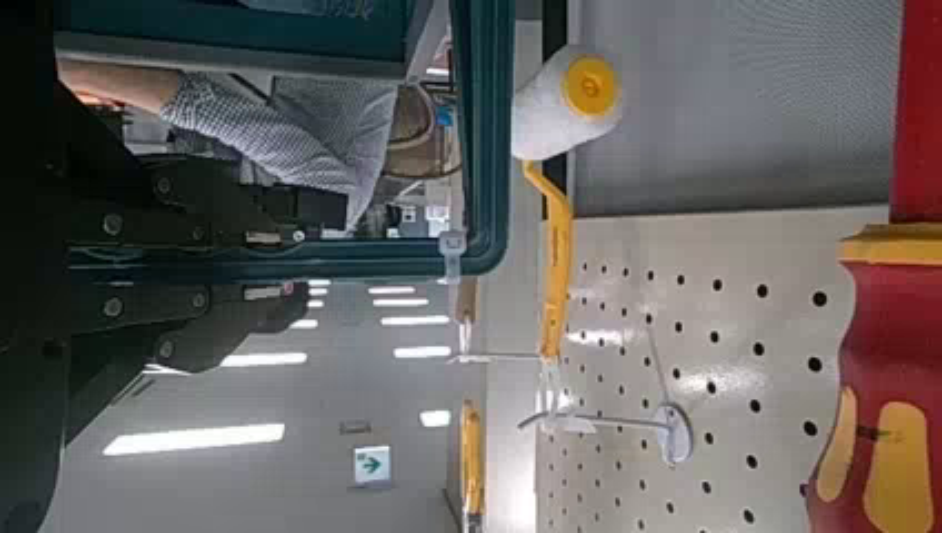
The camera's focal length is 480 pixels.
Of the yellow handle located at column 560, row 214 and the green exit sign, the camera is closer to the yellow handle.
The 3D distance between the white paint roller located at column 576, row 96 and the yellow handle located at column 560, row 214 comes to six centimetres.
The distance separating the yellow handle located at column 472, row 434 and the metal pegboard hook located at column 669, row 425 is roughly eighteen centimetres.
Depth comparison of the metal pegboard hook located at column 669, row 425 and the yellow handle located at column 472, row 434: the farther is the yellow handle.
